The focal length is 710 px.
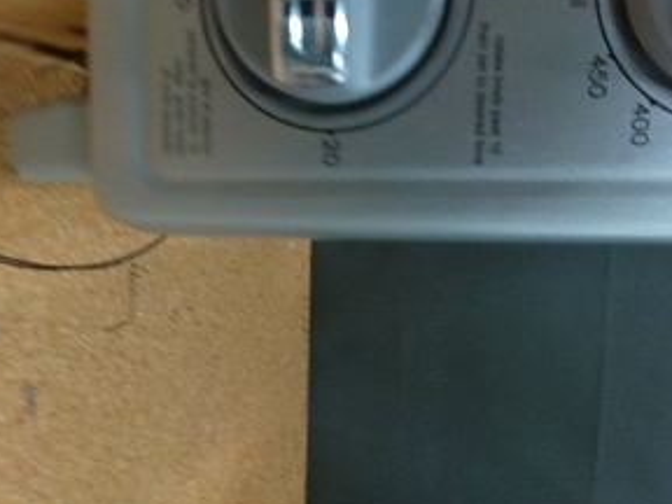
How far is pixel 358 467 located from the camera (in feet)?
1.64

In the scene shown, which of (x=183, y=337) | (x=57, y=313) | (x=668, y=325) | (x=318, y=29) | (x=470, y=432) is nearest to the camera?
(x=318, y=29)

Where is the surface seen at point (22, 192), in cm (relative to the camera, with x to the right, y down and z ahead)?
(-9.3, -1.8, 21.4)

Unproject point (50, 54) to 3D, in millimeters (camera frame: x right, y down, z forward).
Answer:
(-77, -53, 195)

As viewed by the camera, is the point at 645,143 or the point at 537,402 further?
the point at 537,402

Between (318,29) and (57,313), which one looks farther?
(57,313)

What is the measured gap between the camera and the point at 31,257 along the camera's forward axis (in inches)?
8.64

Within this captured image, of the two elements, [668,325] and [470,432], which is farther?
[470,432]

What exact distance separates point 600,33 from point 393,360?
0.39 m

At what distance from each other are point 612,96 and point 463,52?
0.02 meters

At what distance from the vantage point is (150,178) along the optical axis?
122 millimetres

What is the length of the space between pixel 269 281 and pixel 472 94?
12.43 inches

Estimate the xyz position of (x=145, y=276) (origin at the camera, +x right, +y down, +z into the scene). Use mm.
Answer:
(-75, 10, 284)

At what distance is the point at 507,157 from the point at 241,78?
0.04 metres

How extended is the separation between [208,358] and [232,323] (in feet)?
0.10

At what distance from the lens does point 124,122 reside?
0.12 metres

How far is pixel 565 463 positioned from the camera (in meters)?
0.46

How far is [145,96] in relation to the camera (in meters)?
0.12

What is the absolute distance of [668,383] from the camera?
0.43 meters

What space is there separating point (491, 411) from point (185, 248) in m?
0.25

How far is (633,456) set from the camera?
0.44 m

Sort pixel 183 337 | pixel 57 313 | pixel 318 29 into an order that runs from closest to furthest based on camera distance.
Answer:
pixel 318 29
pixel 57 313
pixel 183 337

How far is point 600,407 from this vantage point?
0.45 metres
